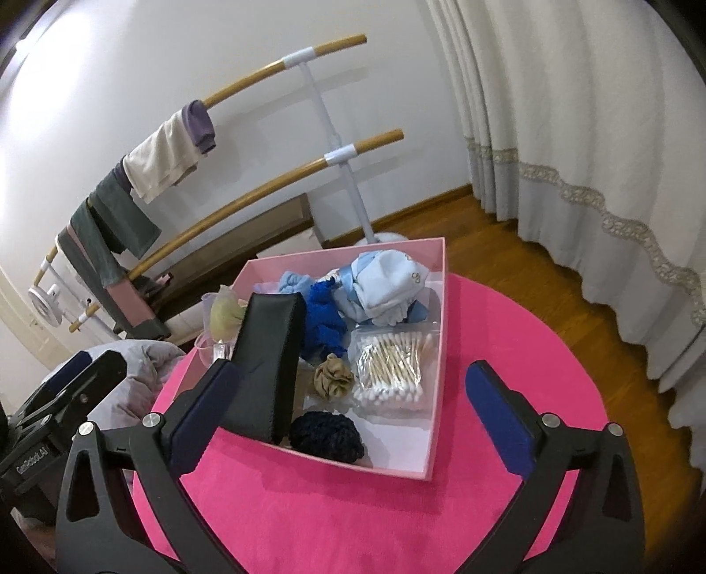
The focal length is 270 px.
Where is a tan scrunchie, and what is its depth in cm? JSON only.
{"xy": [333, 378], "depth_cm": 23.0}
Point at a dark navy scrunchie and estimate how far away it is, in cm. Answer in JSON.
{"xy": [327, 435], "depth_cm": 19.4}
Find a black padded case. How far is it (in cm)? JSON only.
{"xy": [269, 367], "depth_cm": 20.9}
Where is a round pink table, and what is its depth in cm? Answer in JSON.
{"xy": [331, 508], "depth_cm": 17.0}
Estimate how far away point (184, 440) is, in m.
0.06
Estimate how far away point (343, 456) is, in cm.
18.4
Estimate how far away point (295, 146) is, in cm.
126.8
